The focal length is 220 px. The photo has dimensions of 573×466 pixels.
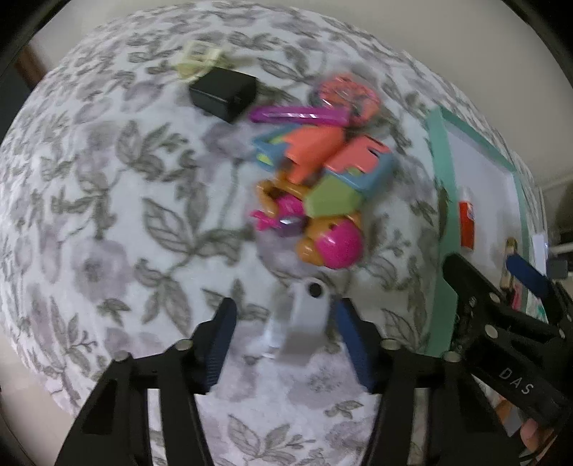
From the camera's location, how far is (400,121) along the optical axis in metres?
0.19

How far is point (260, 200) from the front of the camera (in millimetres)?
144

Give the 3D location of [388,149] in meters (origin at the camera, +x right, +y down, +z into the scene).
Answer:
(0.087, -0.082, 0.159)

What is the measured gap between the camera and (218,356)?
8.2cm

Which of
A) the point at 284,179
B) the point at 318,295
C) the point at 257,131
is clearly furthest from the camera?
the point at 257,131

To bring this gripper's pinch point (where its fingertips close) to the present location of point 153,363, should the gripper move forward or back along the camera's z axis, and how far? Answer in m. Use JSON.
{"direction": "back", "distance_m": 0.065}

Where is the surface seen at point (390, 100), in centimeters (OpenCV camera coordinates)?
(12.4, -17.2, 19.6)

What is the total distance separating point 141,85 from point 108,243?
18.2 centimetres

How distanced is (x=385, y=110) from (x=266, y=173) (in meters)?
0.16

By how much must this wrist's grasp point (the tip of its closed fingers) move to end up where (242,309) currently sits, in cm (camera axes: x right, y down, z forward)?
(-3.0, 1.0, 1.8)

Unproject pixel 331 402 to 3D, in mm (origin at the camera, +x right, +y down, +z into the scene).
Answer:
(38, 130, 148)

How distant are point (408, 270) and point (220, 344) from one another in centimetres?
16.2

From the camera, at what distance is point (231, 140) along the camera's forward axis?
0.16 m

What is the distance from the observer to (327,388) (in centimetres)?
14.9

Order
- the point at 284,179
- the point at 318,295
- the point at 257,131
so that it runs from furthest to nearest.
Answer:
the point at 257,131
the point at 284,179
the point at 318,295

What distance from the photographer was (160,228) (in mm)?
147

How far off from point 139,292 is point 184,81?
210 millimetres

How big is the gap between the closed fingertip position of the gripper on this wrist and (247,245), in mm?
51

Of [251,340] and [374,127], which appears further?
[374,127]

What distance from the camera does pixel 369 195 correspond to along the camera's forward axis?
0.463 ft

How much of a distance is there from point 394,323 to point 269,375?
4.38 inches

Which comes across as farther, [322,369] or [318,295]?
[322,369]

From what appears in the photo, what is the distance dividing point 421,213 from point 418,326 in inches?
4.19

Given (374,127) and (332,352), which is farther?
(374,127)

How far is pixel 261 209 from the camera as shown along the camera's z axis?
0.16m

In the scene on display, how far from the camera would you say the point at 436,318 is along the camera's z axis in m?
0.16

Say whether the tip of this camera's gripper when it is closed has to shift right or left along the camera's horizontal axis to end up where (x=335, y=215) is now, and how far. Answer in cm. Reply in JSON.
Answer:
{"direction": "right", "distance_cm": 3.1}
